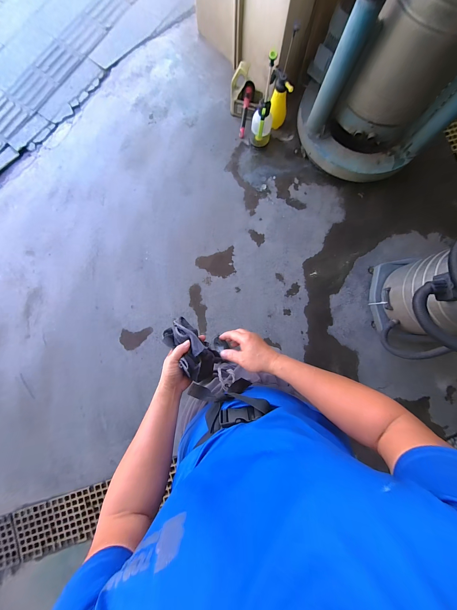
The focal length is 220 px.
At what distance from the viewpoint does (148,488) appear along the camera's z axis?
0.399 m

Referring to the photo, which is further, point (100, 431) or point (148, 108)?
point (148, 108)

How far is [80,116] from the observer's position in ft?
5.758

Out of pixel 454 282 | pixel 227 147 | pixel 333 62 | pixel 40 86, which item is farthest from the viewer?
pixel 40 86

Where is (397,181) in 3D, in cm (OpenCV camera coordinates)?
(119.4, -86.8, 156.9)

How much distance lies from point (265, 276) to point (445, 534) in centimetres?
136.2

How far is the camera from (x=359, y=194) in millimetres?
1521

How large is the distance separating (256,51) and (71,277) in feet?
6.077

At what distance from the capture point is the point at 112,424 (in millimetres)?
1411

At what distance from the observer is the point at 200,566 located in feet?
0.581

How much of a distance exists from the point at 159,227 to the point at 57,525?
1962 millimetres

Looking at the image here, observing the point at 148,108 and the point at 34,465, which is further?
the point at 148,108

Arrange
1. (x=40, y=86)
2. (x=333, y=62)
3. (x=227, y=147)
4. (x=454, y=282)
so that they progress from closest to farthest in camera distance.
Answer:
(x=454, y=282)
(x=333, y=62)
(x=227, y=147)
(x=40, y=86)

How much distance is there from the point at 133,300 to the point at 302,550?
58.15 inches

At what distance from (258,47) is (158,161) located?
90.6 cm

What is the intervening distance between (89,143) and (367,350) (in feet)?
8.102

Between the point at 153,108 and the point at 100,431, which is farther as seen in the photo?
the point at 153,108

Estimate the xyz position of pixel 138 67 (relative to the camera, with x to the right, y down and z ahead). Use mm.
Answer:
(-727, -1907, 1785)

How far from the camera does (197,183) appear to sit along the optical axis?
150.0 centimetres

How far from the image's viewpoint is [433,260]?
41.44 inches

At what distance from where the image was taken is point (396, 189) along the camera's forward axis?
5.186ft

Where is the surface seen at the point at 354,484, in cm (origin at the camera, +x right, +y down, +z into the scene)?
(11.9, 16.9, 21.0)

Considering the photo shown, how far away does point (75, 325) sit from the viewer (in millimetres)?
1421
